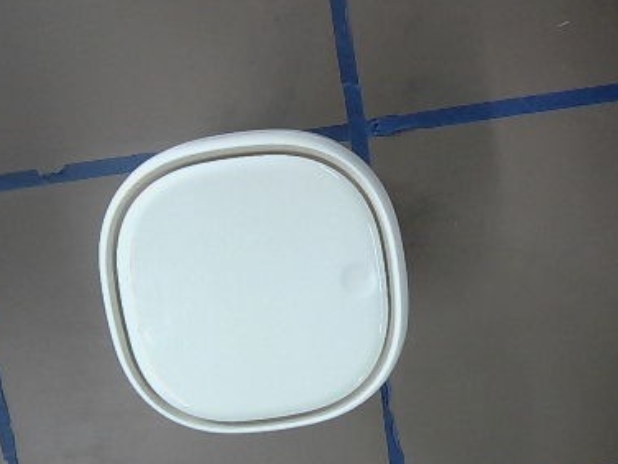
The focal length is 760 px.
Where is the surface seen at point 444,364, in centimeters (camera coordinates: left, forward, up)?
(-8.3, 46.0, -8.1)

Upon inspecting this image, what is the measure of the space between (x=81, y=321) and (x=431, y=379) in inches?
8.50

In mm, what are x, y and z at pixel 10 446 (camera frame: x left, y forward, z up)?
(187, 473, -134)

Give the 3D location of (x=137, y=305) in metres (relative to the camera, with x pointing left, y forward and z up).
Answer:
(0.072, 0.319, -0.031)

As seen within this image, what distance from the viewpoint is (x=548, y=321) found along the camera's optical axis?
456 millimetres

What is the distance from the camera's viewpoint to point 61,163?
44.8 centimetres

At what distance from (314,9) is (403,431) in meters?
0.257

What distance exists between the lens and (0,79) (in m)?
0.442

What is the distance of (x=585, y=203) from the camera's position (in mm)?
445

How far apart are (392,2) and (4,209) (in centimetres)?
25.2

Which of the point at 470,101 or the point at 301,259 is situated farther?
the point at 470,101

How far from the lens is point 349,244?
31.4 centimetres

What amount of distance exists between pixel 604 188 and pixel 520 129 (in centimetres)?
6.1

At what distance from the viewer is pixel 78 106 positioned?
443mm

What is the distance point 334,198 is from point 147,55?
0.183 metres

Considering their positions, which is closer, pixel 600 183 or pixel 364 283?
pixel 364 283

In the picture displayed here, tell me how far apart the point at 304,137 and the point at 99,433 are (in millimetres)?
261

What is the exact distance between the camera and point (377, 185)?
1.042 ft

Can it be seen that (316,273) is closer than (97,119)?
Yes

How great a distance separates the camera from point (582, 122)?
0.439 meters

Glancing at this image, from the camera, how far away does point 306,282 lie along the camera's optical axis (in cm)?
31.7
